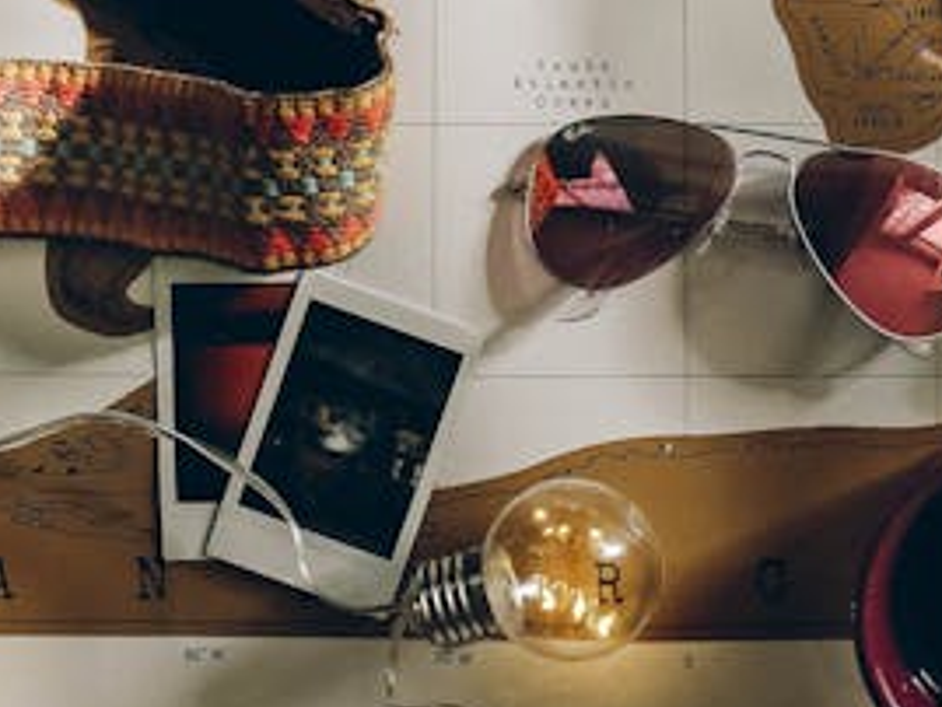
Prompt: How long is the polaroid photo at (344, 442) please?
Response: 8.5 centimetres

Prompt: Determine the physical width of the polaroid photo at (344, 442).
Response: 5.3 centimetres

